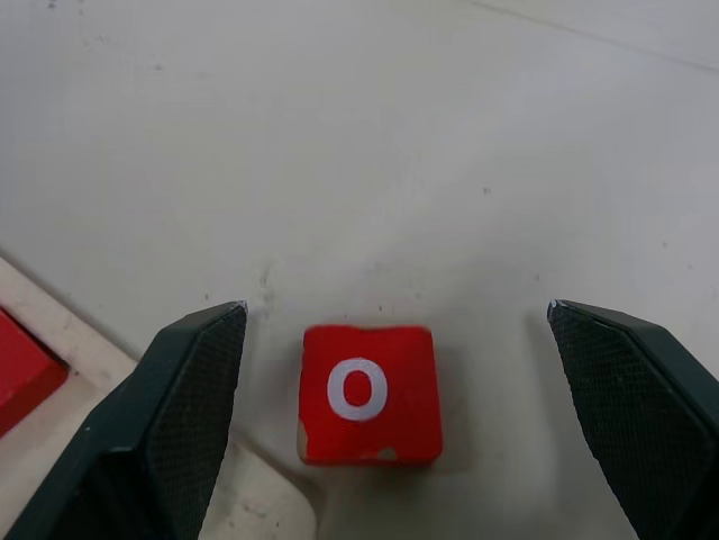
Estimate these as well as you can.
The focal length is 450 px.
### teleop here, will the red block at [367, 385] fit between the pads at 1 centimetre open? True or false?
False.

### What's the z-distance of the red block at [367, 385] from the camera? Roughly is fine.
10 centimetres.

